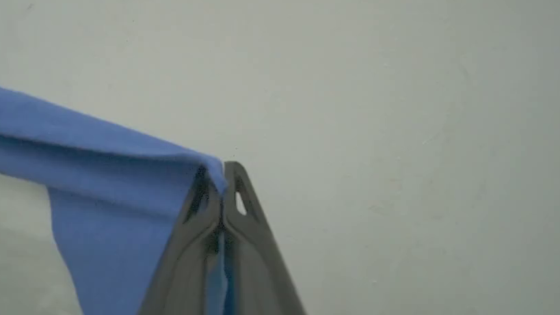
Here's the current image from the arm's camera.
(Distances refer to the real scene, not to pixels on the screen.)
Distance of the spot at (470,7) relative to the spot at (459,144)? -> 98 millimeters
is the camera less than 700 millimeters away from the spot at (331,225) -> yes
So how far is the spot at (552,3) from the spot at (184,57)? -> 277 millimeters
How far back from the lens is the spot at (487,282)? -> 271 millimeters
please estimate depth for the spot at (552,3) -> 258 millimeters
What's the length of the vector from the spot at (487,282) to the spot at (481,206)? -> 57 millimeters
